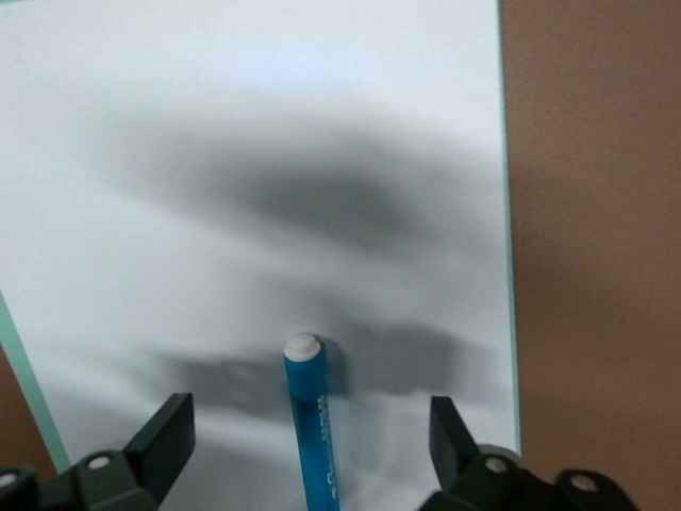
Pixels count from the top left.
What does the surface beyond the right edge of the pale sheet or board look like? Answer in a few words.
A plain brown surface
What's the distance from my viewpoint to the blue marker at column 311, row 427? Answer in a sentence.
In camera coordinates, the blue marker at column 311, row 427 has a depth of 17.3cm.
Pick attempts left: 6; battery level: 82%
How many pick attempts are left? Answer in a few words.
6 pick attempts
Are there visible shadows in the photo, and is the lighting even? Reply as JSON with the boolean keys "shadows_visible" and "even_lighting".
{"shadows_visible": true, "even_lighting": false}
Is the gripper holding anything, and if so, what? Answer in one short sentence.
The gripper's jaws are open and do not appear to be holding anything.
